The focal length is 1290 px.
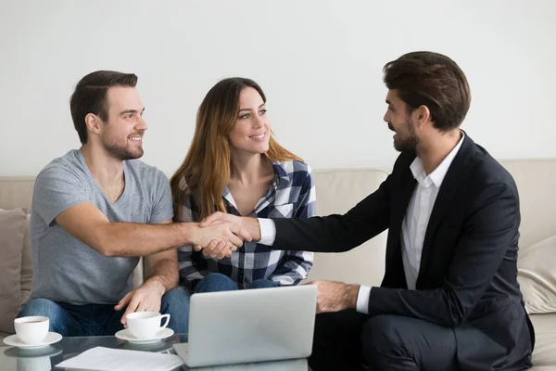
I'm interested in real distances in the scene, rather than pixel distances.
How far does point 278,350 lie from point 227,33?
262 centimetres

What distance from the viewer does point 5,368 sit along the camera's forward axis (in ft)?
9.88

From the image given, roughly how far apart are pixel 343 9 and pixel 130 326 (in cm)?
268

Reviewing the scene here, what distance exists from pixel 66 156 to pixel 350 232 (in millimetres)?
965

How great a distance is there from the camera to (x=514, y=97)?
18.9ft

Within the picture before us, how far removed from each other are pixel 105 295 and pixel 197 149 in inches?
28.9

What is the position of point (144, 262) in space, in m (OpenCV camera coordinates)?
(-0.50, 0.29, 4.82)

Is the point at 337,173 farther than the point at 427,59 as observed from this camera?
Yes

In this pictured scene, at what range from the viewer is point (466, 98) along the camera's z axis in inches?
145

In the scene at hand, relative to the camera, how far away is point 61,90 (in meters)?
5.40

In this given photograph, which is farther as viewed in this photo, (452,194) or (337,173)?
(337,173)

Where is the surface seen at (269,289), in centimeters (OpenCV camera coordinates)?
(-2, 24, 296)

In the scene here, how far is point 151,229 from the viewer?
397 centimetres

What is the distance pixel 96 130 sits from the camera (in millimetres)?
4246

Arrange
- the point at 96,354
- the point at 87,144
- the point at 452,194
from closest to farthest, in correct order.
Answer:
1. the point at 96,354
2. the point at 452,194
3. the point at 87,144

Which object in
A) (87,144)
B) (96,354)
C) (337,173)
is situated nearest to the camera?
(96,354)

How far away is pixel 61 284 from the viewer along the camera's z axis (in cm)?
403

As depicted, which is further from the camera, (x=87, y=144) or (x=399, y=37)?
(x=399, y=37)

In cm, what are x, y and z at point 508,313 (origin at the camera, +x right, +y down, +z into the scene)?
(64, 35, 358)

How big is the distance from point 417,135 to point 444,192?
218 millimetres

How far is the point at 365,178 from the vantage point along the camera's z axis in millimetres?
5027

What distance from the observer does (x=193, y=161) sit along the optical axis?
460cm

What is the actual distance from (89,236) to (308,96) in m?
1.92
